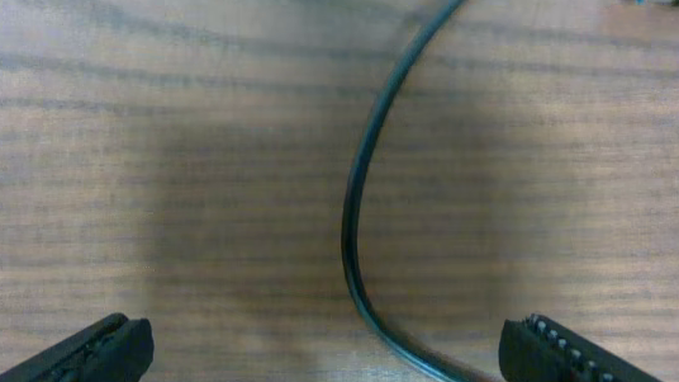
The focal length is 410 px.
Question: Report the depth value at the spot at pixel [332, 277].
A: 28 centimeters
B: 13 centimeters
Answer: B

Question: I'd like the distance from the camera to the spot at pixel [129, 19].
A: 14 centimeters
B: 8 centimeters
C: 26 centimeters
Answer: A

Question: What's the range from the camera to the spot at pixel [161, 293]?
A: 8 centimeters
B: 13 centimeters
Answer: B

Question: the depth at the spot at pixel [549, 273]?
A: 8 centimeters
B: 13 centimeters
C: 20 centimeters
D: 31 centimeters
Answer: B

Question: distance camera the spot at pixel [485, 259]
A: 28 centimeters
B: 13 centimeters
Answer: B

